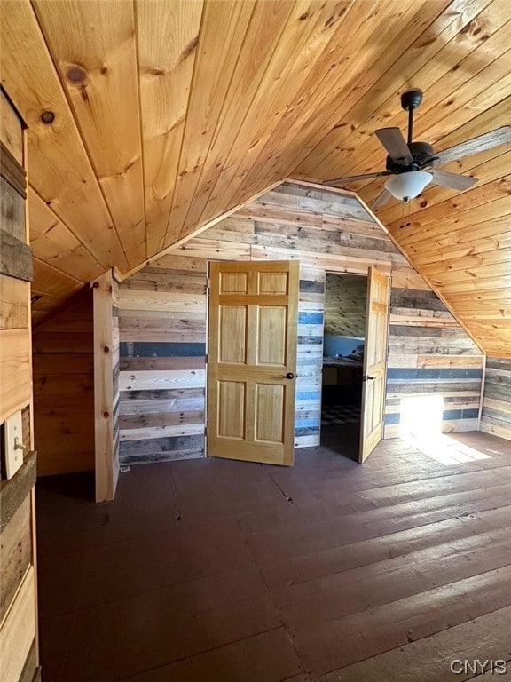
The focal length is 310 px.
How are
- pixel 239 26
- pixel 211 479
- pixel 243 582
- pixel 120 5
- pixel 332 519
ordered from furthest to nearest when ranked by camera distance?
pixel 211 479 → pixel 332 519 → pixel 243 582 → pixel 239 26 → pixel 120 5

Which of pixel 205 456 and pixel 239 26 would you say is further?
pixel 205 456

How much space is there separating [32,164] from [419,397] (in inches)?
172

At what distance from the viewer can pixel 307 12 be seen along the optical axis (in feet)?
2.64

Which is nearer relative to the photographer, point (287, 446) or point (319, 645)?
point (319, 645)

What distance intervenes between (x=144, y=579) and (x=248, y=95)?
236 centimetres

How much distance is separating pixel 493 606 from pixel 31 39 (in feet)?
8.91

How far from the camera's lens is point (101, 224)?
1.40m

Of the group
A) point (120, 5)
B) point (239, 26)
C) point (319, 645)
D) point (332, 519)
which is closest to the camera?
point (120, 5)

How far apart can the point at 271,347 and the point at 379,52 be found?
2230 mm

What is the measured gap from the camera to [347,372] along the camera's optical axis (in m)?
5.75

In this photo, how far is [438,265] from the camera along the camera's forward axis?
3.56 metres

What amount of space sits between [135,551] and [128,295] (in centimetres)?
210

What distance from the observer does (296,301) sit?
303 cm

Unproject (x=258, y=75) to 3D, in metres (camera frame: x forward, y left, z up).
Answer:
(0.94, -0.01, 0.82)

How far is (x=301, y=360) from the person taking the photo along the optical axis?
11.3ft

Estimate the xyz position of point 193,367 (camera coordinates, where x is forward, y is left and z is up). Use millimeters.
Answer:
(3186, 639, -271)

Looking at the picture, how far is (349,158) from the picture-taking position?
2.64 m

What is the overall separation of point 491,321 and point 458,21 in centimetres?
324

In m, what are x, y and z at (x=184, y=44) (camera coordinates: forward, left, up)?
(0.65, 0.15, 0.63)

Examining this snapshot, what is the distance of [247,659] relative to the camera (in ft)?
4.39

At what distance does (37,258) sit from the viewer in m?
1.37

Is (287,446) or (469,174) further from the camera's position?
(287,446)
